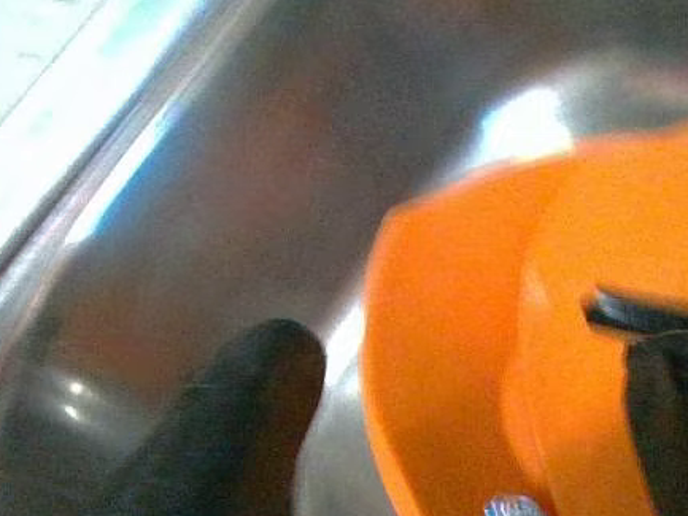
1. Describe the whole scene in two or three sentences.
A blurry close-up looks down into a shiny metal basin, with a bright, pale surface beyond its rim at the top left. A smooth orange object fills much of the right side, with a small shiny item partly visible at its bottom edge. Dark shapes, probably the gripper's fingers, reach in from the lower left and the right.
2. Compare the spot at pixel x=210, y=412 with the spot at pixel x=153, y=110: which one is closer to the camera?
the spot at pixel x=210, y=412
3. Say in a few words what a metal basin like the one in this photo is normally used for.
Washing dishes or holding water.
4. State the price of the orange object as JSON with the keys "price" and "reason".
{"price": null, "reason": "The photo can't show what the orange object cost."}
